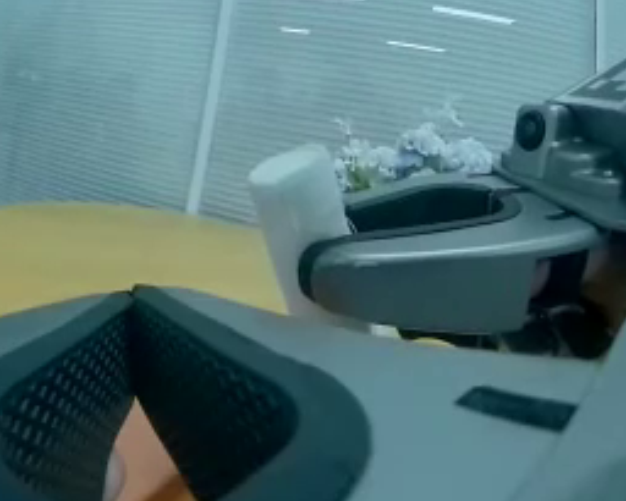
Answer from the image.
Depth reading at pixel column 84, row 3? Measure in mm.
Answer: about 820 mm
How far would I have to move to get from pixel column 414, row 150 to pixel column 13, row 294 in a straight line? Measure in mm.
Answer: about 528 mm
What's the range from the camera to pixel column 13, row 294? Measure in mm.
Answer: about 426 mm
